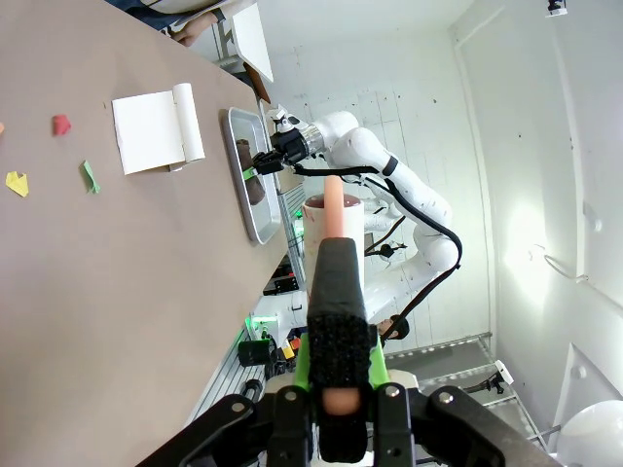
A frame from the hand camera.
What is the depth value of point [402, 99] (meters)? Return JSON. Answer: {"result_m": 3.646}
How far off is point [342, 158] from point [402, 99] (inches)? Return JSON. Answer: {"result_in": 126.4}
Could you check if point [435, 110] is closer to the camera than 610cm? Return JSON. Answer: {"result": true}
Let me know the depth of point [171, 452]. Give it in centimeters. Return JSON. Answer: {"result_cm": 7.2}
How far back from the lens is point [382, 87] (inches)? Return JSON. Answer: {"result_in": 143.4}
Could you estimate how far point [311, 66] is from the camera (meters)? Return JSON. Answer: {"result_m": 3.673}
